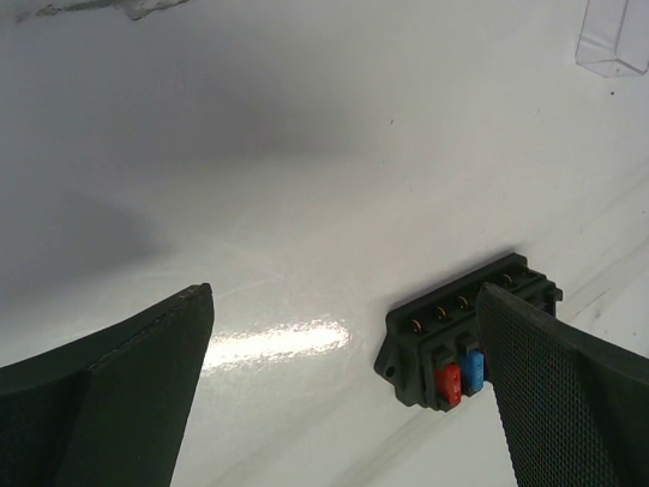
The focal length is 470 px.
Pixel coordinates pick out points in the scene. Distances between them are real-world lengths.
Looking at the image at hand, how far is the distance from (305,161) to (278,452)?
0.424 ft

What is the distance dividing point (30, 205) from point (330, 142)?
0.343 ft

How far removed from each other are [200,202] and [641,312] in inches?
14.13

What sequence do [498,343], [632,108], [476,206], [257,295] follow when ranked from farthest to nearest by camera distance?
[632,108] → [476,206] → [257,295] → [498,343]

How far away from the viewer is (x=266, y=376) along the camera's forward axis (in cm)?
19.8

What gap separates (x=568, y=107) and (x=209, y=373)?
231 mm

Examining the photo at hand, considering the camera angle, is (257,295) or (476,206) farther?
(476,206)

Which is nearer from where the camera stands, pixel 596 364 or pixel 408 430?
pixel 596 364

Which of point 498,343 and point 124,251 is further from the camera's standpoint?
point 124,251

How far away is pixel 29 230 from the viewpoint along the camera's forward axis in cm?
14.5

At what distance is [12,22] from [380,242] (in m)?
0.150

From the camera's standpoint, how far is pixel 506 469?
314 mm

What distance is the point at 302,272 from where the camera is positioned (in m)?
0.195

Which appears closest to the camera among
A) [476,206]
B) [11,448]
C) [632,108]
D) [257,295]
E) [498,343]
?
[11,448]

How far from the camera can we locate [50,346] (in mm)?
156

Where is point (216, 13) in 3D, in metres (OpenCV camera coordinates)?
(-0.036, -0.076, 0.155)

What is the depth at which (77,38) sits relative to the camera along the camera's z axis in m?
0.139

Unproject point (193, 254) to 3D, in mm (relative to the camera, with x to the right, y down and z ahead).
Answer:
(-47, 4, 171)

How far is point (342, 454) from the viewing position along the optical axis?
231 mm

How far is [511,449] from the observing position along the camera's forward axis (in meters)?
0.120

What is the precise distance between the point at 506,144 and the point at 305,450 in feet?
0.590

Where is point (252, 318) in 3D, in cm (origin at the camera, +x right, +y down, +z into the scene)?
(-2.8, 3.0, 18.9)

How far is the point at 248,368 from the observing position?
19.3cm
